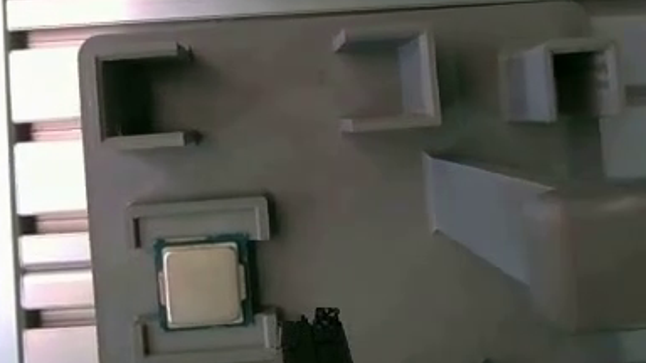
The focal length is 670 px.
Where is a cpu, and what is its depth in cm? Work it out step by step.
Pixel: (202, 283)
Endpoints: (158, 285), (252, 278)
Size in the image = sqrt((252 - 158)**2 + (285 - 278)**2) = 94 px
True size ~ 3.7 cm
Depth = focal length * true size / size in the image = 670 * 3.7 / 94 = 26.4 cm
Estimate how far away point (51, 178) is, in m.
0.285
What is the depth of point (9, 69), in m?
0.287
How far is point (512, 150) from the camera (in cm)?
28.1
